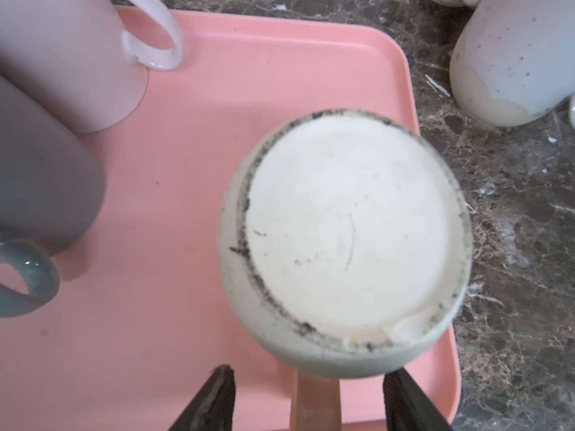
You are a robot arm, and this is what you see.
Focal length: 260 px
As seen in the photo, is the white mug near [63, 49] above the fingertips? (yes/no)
Yes
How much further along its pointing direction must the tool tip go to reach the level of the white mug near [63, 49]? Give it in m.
0.10
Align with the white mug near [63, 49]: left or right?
left
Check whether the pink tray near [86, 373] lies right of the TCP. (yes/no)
No
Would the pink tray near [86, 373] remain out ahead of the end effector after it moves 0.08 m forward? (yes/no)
No
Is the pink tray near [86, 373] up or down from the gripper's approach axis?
down
